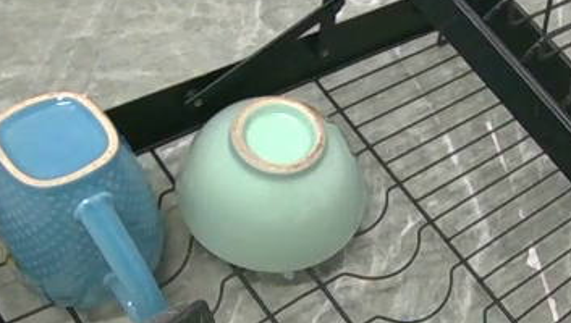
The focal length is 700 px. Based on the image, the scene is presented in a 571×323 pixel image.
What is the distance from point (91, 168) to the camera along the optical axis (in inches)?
13.67

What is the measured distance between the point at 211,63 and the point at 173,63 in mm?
26

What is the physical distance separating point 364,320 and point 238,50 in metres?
0.24

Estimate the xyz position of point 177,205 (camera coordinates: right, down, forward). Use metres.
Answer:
(-0.067, 0.030, 0.473)

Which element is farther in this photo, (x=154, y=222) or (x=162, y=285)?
(x=162, y=285)

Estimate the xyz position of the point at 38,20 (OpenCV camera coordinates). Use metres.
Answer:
(-0.172, -0.099, 0.565)

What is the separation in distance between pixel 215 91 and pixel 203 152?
5.2 cm

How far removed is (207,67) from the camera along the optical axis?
1.819 ft

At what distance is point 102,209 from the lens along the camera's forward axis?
1.153 ft

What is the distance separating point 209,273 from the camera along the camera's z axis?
44.7cm

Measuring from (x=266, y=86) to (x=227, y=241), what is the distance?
0.399 ft

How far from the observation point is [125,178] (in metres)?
0.36

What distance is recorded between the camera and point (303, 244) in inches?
16.60

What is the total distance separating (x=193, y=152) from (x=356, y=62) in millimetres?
166

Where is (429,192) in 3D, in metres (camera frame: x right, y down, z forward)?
(0.105, 0.023, 0.505)

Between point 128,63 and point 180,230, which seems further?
point 128,63

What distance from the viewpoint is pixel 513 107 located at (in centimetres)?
25.2

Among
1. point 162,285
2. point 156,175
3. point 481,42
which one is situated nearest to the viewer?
point 481,42

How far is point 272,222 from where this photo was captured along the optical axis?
0.41 m

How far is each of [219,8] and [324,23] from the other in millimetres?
143

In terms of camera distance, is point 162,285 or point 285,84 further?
point 285,84

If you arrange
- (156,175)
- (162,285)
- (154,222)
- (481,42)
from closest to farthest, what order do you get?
(481,42) < (154,222) < (162,285) < (156,175)

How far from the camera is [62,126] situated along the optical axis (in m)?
0.36
